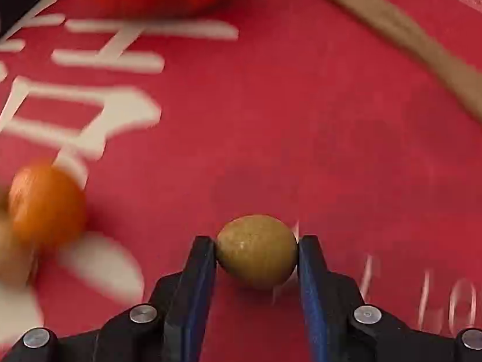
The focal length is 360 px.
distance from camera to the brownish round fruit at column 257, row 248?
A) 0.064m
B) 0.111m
B
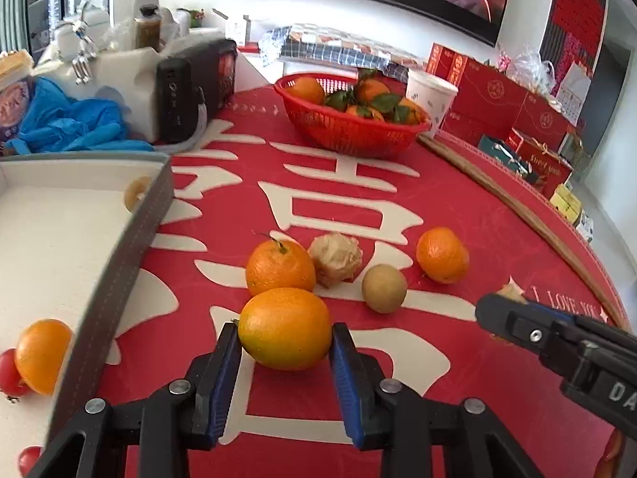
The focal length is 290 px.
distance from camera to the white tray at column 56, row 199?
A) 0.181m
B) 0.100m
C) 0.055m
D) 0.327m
A
